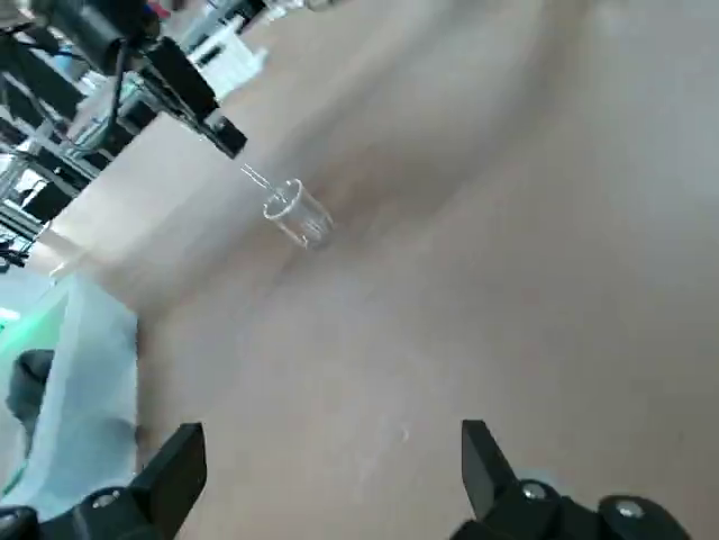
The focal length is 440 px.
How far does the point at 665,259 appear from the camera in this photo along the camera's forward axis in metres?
0.246

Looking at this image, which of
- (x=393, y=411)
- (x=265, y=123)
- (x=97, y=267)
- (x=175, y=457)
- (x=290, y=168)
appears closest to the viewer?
(x=175, y=457)

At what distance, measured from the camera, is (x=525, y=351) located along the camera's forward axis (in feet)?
0.862

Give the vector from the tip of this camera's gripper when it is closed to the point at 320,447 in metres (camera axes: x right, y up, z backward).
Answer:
(-0.020, -0.070, -0.152)

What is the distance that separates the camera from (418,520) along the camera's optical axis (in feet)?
0.792

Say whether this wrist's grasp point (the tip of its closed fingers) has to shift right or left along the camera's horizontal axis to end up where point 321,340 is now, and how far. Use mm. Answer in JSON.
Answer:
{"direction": "left", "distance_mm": 25}

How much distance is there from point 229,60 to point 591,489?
1078 mm

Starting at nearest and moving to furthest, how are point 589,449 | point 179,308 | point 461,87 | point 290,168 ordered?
point 589,449, point 461,87, point 179,308, point 290,168

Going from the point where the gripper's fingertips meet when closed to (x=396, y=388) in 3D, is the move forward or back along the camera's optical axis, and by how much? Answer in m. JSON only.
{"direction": "forward", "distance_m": 0.144}

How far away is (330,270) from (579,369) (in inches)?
9.43

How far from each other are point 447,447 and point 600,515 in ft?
0.557

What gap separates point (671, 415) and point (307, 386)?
0.785 ft

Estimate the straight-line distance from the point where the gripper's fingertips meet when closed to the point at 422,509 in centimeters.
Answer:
12.6

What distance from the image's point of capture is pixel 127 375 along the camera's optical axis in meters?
0.502

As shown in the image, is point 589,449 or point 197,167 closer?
point 589,449

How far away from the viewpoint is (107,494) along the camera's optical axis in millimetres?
97

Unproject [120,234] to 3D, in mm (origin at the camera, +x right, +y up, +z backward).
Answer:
(-492, 76, -886)

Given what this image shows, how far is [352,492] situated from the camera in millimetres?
274

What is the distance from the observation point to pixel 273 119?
75.7 centimetres

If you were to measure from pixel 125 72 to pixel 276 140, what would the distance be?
32.1 cm

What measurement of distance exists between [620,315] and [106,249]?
92.8 cm

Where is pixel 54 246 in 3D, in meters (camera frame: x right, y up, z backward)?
(-0.830, 0.067, -1.167)

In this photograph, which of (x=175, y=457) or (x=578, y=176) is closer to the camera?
(x=175, y=457)

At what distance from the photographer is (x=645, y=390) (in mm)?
215

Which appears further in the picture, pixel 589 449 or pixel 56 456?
pixel 56 456

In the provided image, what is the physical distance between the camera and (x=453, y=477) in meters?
0.244

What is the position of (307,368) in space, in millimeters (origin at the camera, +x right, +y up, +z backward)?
(-44, -80, -360)
